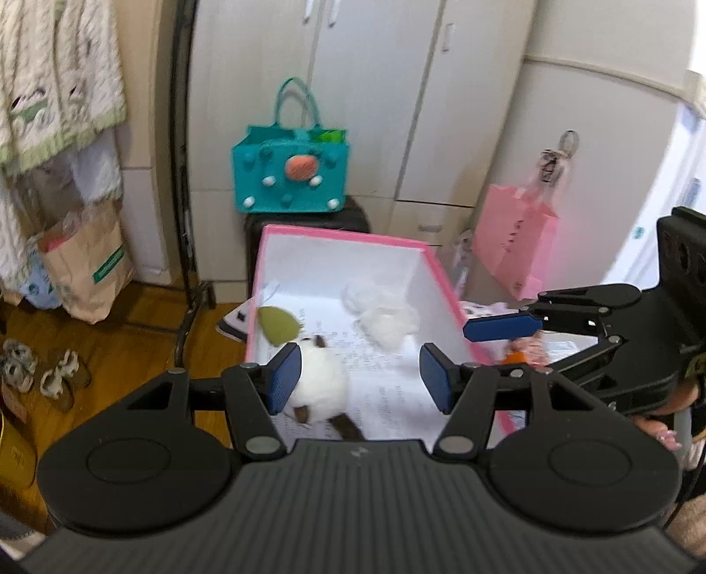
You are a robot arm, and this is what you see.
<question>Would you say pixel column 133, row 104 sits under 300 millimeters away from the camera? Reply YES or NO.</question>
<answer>NO</answer>
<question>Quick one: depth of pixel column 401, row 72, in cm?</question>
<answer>~85.5 centimeters</answer>
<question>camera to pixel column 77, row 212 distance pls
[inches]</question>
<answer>~30.9 inches</answer>
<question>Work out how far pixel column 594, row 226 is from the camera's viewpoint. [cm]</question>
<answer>~67.5 centimeters</answer>
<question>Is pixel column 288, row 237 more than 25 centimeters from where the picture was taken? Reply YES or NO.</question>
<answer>YES</answer>
